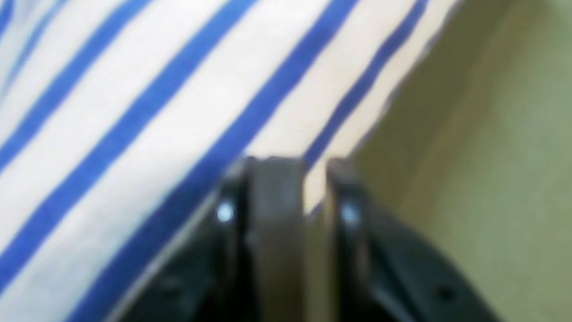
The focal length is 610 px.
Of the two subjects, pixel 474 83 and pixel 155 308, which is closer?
pixel 155 308

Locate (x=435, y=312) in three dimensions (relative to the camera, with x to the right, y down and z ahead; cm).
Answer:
(1.9, 2.0, 7.6)

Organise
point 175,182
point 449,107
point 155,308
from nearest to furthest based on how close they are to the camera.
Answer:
1. point 155,308
2. point 175,182
3. point 449,107

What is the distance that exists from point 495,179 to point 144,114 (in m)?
0.11

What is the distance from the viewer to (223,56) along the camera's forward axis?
13.9 centimetres

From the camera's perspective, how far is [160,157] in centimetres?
13.2

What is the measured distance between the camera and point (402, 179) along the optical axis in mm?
193

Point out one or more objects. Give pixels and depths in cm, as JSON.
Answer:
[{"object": "striped hem", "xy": [132, 93], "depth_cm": 13.7}]

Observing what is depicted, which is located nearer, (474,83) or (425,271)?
(425,271)

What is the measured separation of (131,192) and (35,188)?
21 mm

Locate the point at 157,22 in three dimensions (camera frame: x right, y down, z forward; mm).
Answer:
(-29, -30, 143)

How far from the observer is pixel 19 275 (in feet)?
0.42

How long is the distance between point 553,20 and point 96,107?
0.498 ft

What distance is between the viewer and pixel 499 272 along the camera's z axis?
178mm

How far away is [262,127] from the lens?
13.5 cm

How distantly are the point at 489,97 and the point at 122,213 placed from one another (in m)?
0.13

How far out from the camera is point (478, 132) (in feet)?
0.64

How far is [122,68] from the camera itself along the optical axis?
5.50 inches
